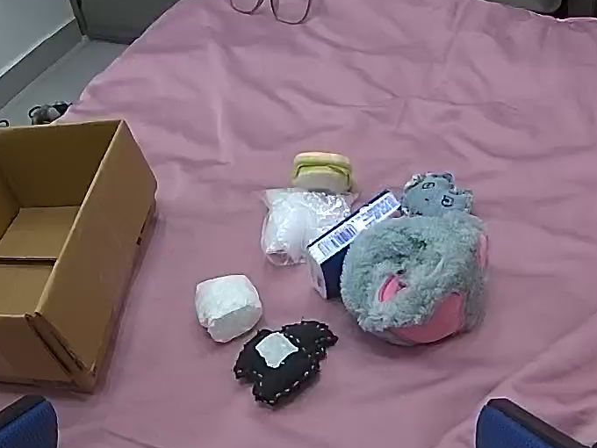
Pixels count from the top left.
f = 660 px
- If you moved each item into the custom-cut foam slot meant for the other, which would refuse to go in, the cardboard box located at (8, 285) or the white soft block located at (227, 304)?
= the cardboard box
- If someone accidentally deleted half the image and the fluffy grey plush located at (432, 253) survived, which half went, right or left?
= left
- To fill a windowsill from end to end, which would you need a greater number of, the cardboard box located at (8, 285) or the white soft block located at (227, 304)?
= the white soft block
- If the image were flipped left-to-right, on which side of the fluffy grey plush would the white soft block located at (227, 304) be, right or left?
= right
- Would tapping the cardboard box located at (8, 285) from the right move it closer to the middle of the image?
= no
